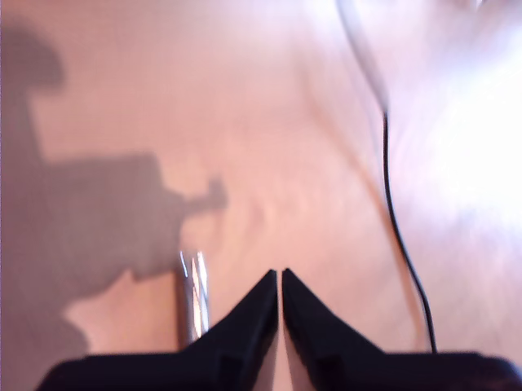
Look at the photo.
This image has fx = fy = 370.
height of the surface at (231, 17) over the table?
0.0 cm
